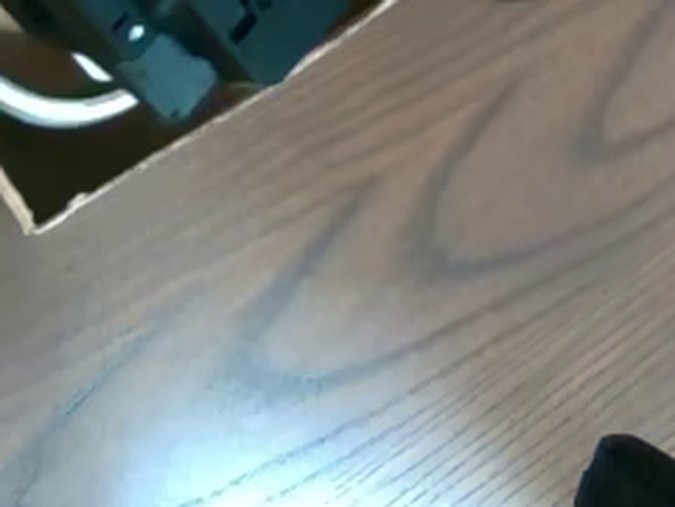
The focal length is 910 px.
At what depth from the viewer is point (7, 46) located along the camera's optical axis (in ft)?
0.956

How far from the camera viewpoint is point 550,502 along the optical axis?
0.437 metres

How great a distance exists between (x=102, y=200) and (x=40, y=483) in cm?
11.8

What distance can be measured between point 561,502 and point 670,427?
0.206 ft

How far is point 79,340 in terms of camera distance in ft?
1.207

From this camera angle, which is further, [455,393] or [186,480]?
[455,393]

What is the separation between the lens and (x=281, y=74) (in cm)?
19.5

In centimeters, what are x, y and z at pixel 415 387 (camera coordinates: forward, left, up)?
(41.6, -3.1, -5.7)

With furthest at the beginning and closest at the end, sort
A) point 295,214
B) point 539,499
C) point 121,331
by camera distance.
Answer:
point 539,499
point 295,214
point 121,331

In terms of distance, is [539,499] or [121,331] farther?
[539,499]

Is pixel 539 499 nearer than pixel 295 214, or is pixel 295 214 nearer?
pixel 295 214

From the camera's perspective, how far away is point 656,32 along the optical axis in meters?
0.457

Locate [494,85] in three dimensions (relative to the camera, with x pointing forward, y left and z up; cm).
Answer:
(42.9, -6.9, 7.7)

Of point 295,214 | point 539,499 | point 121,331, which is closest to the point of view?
point 121,331

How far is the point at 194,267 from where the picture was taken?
38.4cm

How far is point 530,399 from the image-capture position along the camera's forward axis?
434 millimetres

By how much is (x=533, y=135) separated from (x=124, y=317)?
20.3 cm

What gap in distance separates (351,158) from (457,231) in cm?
5.8

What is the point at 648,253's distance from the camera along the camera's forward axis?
1.489 feet

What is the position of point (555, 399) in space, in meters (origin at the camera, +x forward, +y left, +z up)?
(0.438, -0.093, -0.063)

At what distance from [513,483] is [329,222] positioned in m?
0.140

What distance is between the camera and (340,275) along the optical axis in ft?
1.329

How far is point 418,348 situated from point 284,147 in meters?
0.105
